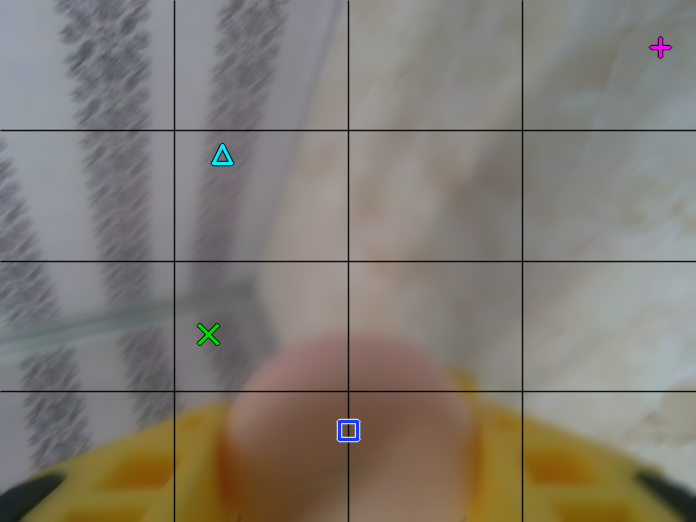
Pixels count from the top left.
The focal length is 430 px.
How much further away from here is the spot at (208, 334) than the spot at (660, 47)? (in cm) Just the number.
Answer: 57.6
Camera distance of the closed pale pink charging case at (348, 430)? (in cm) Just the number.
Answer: 7.2
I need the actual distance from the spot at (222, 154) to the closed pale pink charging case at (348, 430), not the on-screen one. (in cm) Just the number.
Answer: 54.0
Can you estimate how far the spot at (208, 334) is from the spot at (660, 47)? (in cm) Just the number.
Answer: 74.5
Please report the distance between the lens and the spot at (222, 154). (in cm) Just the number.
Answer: 55.7
